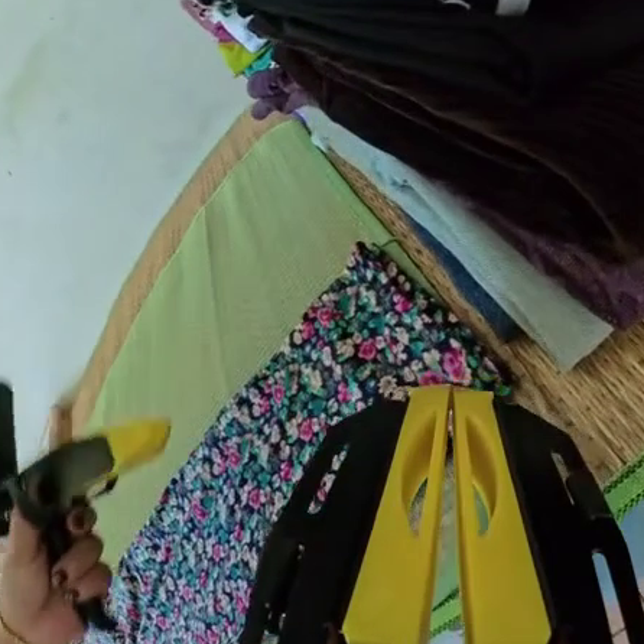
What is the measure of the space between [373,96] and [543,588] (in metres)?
0.177

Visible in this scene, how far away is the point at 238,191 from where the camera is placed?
51.7 centimetres

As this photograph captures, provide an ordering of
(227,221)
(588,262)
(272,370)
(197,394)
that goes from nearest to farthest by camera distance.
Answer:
(588,262) → (272,370) → (197,394) → (227,221)

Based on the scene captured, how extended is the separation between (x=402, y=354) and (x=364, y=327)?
1.37 inches

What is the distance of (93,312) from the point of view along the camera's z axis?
2.890 ft

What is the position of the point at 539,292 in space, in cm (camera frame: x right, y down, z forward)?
(6.9, -1.2, 11.9)

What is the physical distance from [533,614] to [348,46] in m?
0.175

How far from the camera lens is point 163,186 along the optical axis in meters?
0.774

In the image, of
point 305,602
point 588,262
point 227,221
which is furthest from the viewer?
point 227,221

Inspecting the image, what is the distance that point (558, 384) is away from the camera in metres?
0.132

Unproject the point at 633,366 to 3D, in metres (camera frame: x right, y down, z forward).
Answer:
(0.105, 0.011, 0.111)

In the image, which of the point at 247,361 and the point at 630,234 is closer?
the point at 630,234

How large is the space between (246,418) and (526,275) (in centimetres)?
21.9

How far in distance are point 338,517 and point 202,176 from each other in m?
0.731

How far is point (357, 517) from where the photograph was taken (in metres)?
0.073

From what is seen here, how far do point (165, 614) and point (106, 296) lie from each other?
72.8 cm

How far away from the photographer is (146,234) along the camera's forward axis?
0.821 m

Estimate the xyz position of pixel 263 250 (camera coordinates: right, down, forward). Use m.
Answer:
(-0.055, -0.066, 0.385)

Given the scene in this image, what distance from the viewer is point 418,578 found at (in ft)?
0.196

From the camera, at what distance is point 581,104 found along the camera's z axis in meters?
0.069

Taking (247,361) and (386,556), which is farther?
(247,361)

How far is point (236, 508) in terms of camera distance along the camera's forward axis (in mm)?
260
